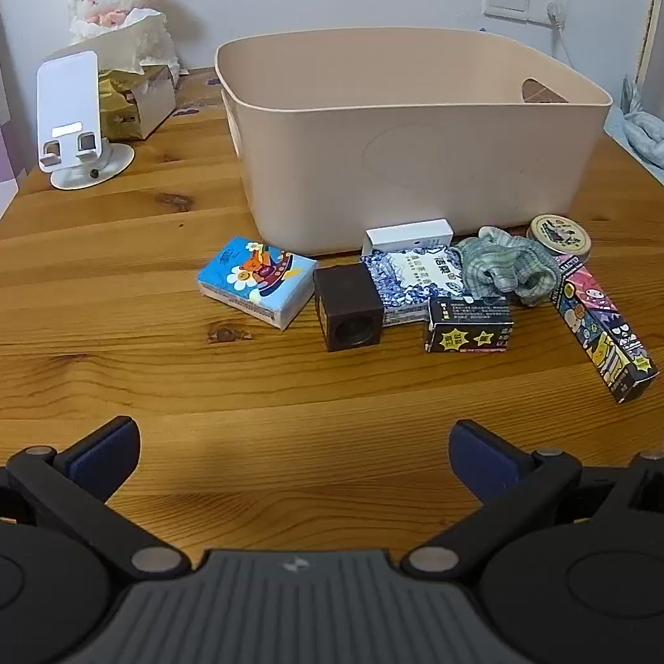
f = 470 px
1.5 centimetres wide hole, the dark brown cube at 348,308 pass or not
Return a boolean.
False
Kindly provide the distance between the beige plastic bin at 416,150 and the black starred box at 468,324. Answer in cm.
Around 10.7 centimetres.
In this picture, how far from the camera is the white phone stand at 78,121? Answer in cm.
Around 38.8 centimetres.
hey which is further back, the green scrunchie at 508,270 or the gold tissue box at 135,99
The gold tissue box.
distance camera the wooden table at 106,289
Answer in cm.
Around 32.4 centimetres.
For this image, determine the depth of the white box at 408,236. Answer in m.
Around 0.302 metres.
